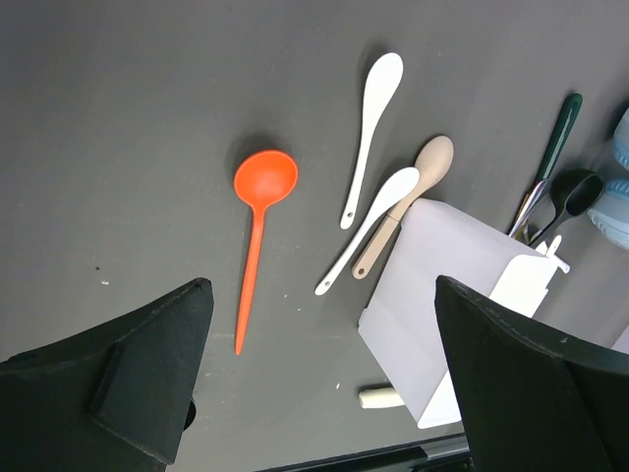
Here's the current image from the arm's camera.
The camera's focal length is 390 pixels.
| camera depth of the surface at 69,397 | 6.7cm. |
| farther from camera (the surface at 179,226 vs the surface at 142,383) | The surface at 179,226. |
| distance the surface at 142,383 to the surface at 456,243 | 22.9cm. |
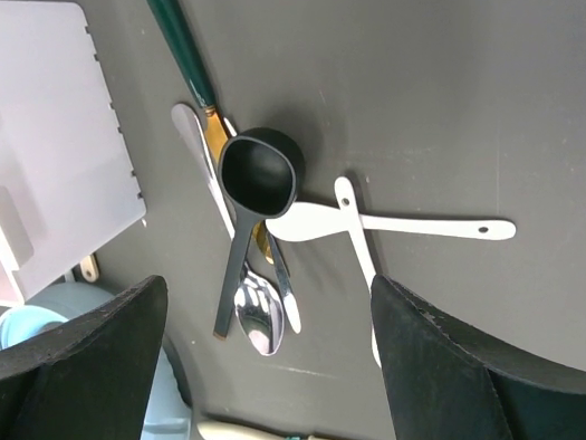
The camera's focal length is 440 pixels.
| camera depth of the surface at 195,63 | 23.7cm. |
| farther from camera (the surface at 118,410 vs the surface at 524,229) | The surface at 524,229. |
| distance the surface at 195,63 to the surface at 570,276 | 22.0cm. |
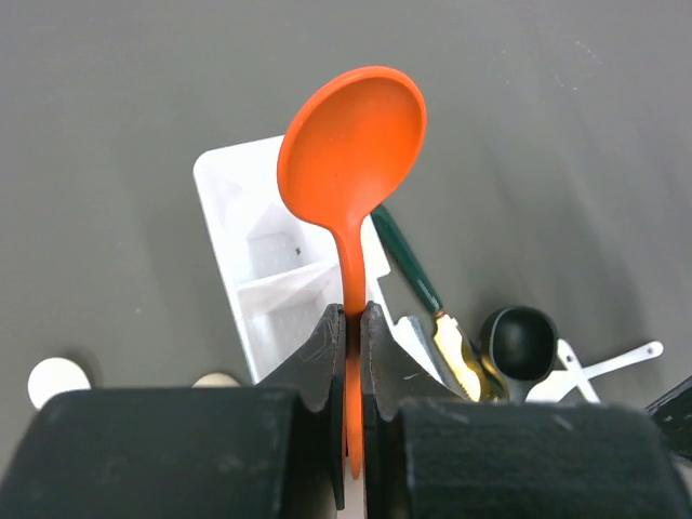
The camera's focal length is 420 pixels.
| camera depth of the surface at 315,178 | 11.5cm. |
| farther from camera (the surface at 144,27 vs the surface at 94,372) | The surface at 144,27. |
| distance the surface at 144,27 to the surface at 22,133 | 10.6cm. |
